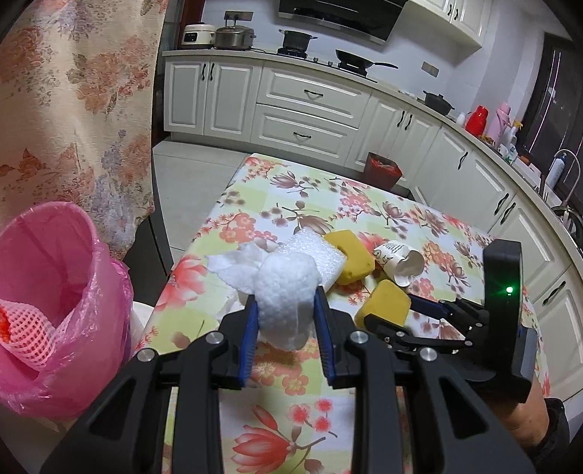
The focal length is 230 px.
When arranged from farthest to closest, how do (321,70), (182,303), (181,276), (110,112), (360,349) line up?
1. (321,70)
2. (110,112)
3. (181,276)
4. (182,303)
5. (360,349)

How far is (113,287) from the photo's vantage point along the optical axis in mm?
153

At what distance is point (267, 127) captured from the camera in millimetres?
1515

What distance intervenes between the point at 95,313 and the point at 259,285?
4.91 inches

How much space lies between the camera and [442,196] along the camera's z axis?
1263mm

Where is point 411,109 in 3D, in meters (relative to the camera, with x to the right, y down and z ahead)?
(0.834, -0.880, 1.273)

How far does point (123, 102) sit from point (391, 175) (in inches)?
59.95

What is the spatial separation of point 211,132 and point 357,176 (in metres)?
1.184

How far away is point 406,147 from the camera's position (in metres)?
1.477

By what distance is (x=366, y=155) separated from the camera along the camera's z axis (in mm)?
1577

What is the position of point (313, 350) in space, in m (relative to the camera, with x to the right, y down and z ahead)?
(0.023, 0.114, 0.213)

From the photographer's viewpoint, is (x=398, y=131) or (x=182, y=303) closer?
(x=182, y=303)

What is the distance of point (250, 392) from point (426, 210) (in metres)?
0.504

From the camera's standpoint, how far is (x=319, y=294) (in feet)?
0.369

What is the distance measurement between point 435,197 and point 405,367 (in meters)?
1.615

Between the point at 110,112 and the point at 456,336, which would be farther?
the point at 110,112

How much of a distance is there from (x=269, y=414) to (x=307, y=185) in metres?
0.361

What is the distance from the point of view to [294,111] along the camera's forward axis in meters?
1.414

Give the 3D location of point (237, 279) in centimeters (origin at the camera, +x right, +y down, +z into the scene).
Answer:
(-2.9, 2.2, 12.0)

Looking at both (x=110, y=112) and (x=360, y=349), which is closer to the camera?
(x=360, y=349)

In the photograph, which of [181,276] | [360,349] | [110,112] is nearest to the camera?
[360,349]

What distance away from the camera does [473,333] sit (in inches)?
5.40

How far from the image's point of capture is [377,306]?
225mm
